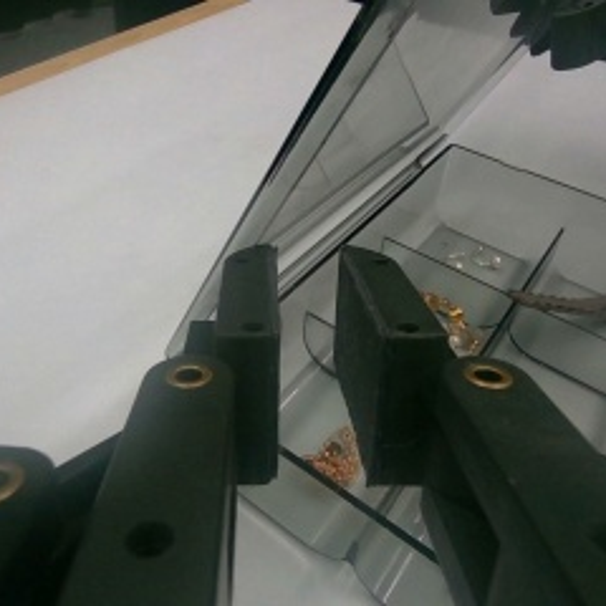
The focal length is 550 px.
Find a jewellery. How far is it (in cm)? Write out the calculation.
Position in the image: (337, 460)
Opposite edges: (326, 442), (357, 473)
Apparent size = √((357 − 326)² + (473 − 442)²) = 44 px
True size ≈ 1.4 cm
Distance = focal length × true size ÷ apparent size = 550 × 1.4 ÷ 44 = 17.5 cm
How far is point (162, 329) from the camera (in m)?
0.23
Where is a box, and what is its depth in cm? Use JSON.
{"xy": [488, 231], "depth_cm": 26.8}
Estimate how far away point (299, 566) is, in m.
0.16
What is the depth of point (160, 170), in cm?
31.7
